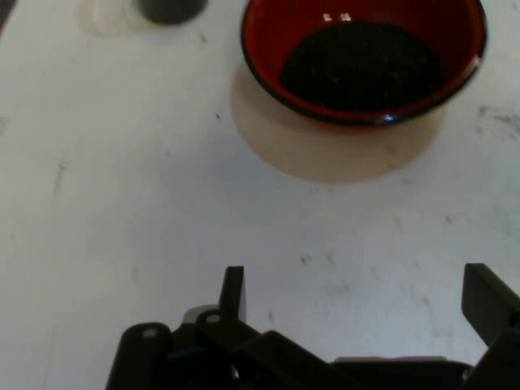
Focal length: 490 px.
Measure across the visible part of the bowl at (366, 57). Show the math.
Physical span ≈ 14.3 cm
Opposite edges: (246, 62), (480, 62)
Span in the image = 480 - 246 = 234 px
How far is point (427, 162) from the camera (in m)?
0.333
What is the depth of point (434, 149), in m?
0.337
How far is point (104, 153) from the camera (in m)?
0.364
